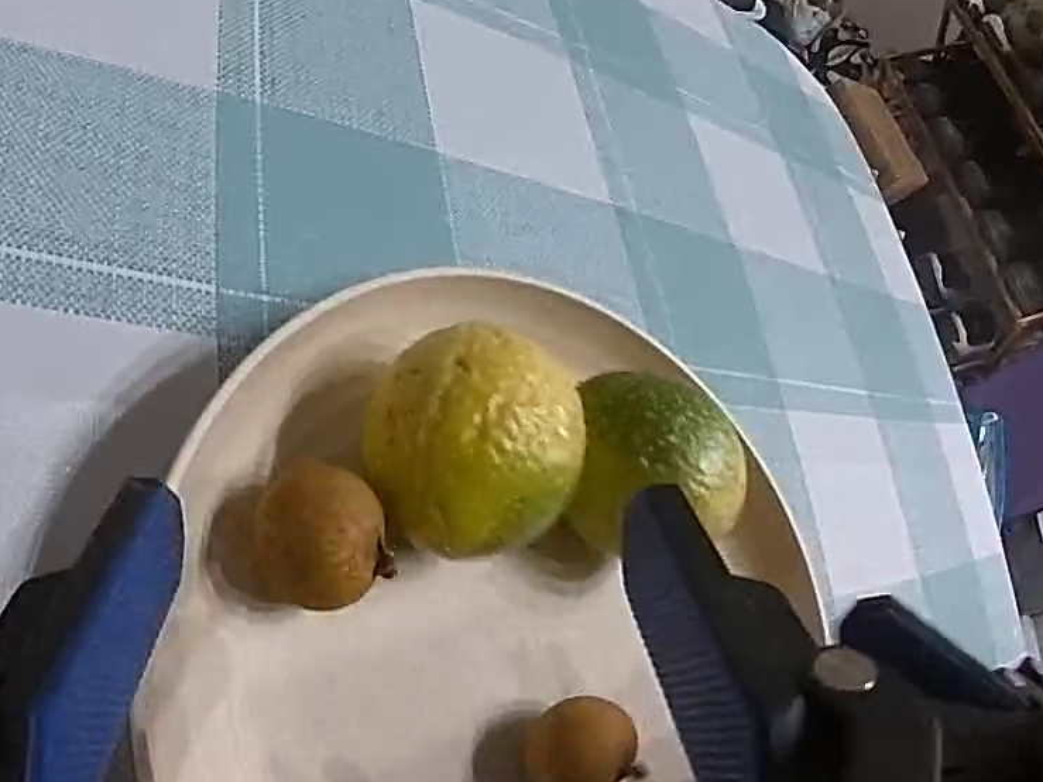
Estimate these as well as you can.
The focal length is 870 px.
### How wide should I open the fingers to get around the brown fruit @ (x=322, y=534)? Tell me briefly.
roughly 2.5 centimeters

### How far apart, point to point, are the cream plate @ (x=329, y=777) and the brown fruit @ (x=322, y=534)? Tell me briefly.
Close to 5.3 centimeters.

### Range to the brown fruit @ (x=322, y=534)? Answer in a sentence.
Its depth is about 15.4 centimeters.

